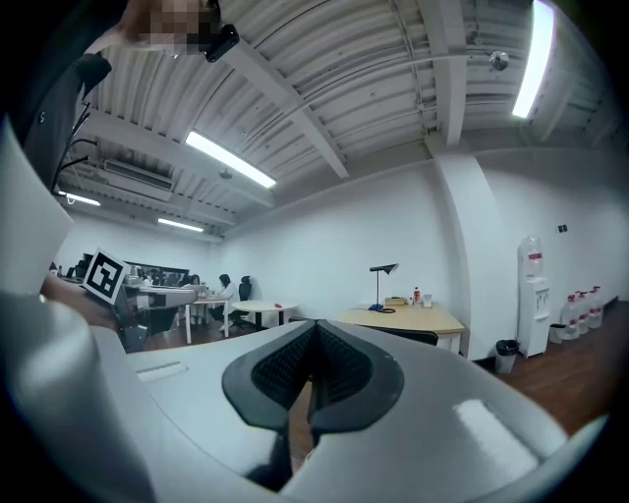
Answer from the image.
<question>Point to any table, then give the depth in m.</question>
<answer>[405, 317], 1.07 m</answer>
